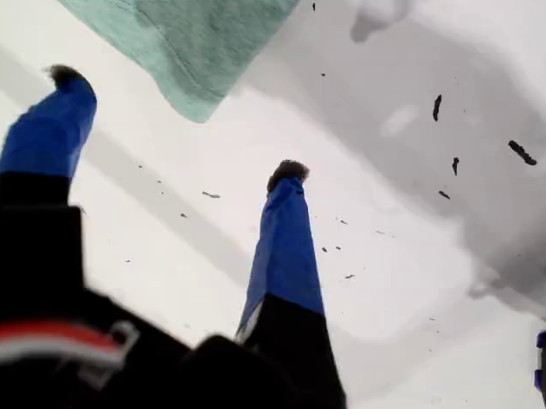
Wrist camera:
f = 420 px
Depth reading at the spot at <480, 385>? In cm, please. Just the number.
28.7
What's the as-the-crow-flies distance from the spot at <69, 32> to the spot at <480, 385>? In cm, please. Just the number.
31.9
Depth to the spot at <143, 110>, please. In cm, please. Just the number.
21.1
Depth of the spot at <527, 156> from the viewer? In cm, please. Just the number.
16.6
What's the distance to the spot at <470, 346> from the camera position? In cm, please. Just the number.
26.0
